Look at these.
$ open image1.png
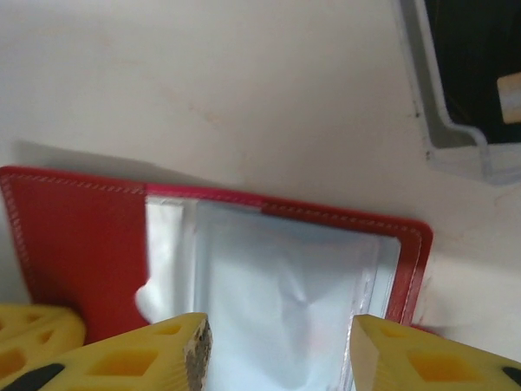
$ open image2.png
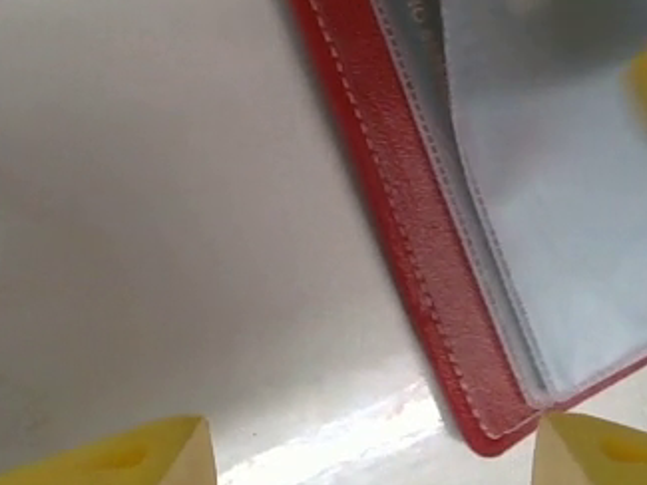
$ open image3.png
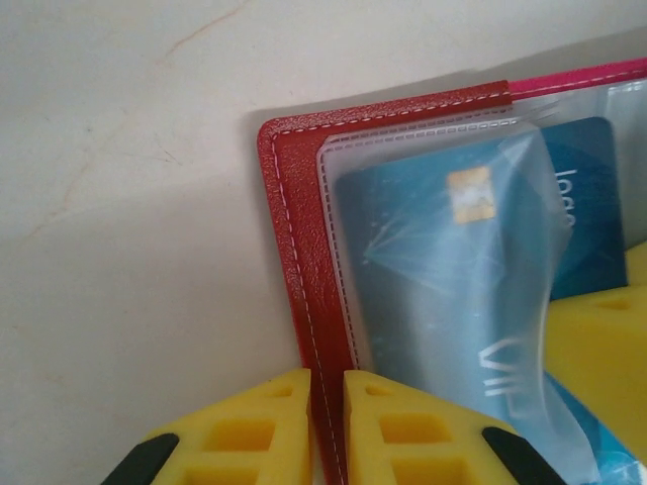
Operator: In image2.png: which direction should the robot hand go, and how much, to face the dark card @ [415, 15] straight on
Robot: 0.8 centimetres right, 3.2 centimetres up
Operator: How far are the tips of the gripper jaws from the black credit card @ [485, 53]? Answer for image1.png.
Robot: roughly 8.7 centimetres
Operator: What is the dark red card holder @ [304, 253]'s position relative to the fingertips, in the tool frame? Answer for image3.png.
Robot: 0.6 centimetres left, 3.1 centimetres up, 0.9 centimetres forward
